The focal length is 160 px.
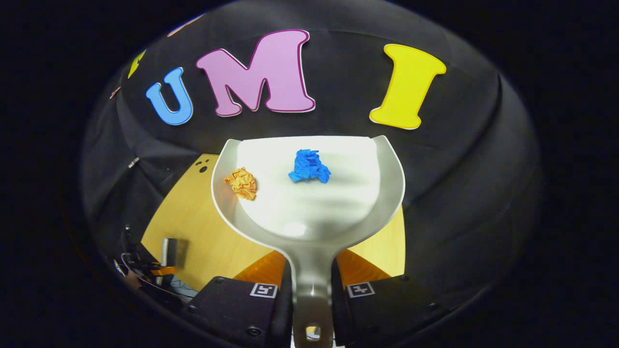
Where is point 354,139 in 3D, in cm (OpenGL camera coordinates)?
(5.5, 4.8, -18.0)

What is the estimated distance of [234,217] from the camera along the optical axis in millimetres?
129

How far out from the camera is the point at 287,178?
0.552 feet

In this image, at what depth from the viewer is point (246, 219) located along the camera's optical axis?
14.1 cm

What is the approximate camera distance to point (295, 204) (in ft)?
0.510

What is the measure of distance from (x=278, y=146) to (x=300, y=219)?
100 millimetres

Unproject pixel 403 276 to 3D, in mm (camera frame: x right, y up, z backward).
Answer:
(57, -70, -61)

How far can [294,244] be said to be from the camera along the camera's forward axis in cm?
12.5

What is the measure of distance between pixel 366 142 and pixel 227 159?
0.170m

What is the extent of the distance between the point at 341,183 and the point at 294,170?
5.3cm

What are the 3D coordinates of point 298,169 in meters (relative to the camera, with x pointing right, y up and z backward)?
(-0.012, 0.005, -0.165)

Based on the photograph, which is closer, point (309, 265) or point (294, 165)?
point (309, 265)

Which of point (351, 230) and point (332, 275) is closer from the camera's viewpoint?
point (332, 275)

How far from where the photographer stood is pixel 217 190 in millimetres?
135

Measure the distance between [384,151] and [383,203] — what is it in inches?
2.73

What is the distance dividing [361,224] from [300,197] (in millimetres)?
69

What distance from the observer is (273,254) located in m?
0.110

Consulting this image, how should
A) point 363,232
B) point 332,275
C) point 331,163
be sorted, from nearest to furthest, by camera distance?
point 332,275
point 363,232
point 331,163

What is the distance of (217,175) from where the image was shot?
0.145 meters

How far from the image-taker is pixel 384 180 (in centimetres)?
15.5

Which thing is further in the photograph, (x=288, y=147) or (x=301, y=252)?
(x=288, y=147)

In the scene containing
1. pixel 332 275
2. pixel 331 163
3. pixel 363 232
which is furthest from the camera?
pixel 331 163

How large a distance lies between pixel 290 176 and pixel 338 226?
3.03 inches
